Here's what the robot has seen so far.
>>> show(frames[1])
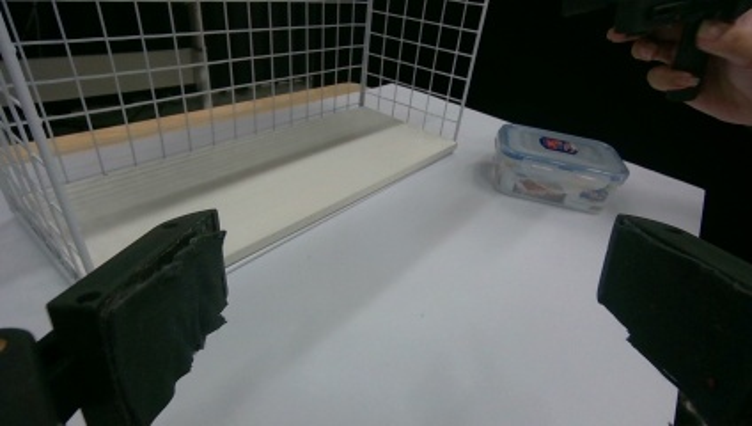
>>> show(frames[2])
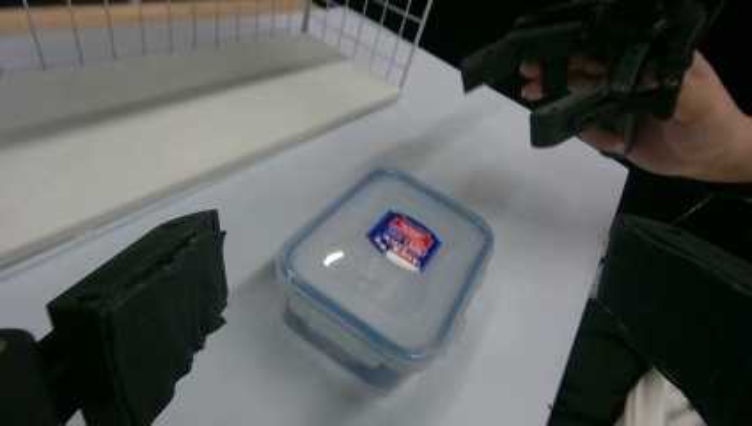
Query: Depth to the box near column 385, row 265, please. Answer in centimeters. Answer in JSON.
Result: {"answer_cm": 20.0}
